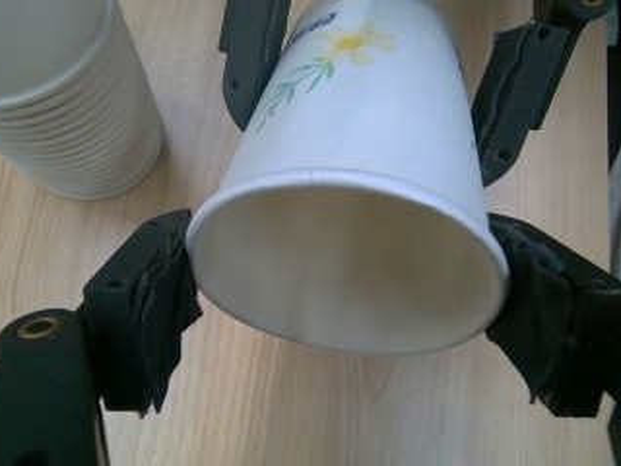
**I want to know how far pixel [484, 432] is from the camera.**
roughly 21.4 centimeters

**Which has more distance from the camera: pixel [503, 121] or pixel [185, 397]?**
pixel [185, 397]

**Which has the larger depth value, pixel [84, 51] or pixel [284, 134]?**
pixel [84, 51]

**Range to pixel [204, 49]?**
roughly 23.6 centimeters

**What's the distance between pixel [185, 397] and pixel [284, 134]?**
roughly 16.4 centimeters

